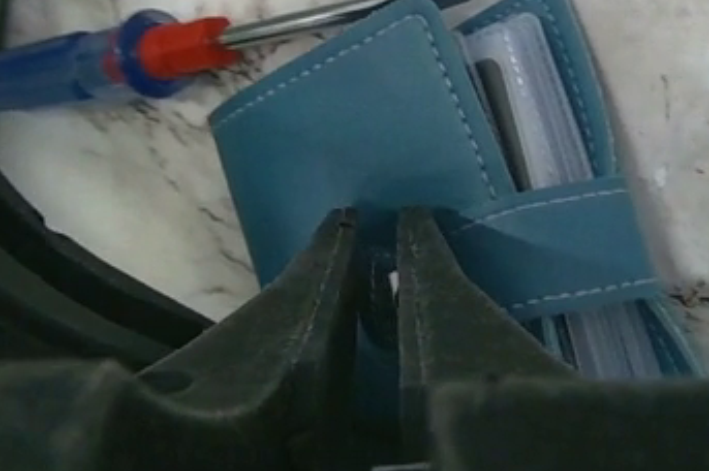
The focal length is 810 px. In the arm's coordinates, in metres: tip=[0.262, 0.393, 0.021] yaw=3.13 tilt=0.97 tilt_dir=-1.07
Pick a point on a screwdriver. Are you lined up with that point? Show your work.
Screwdriver: pixel (162, 52)
Where the gripper would land if lowered vertically: (434, 216)
Error right in the image ~ -0.076 m
Error up in the image ~ 0.034 m
Image right, in the arm's axes = (cos(yaw), sin(yaw)) = (cos(3.13), sin(3.13)) = (-1.000, 0.012)
Image up, in the arm's axes = (-sin(yaw), cos(yaw)) = (-0.012, -1.000)
Move = error right * image right + error up * image up = -0.076 * (-1.000, 0.012) + 0.034 * (-0.012, -1.000) = (0.076, -0.035) m
New position = tip + move = (0.262, 0.393) + (0.076, -0.035) = (0.338, 0.358) m
Length of the move = sqrt(0.076**2 + (-0.035)**2) = 0.084 m
Lined up (within 0.02 m)? 0.084 >= 0.02, so no
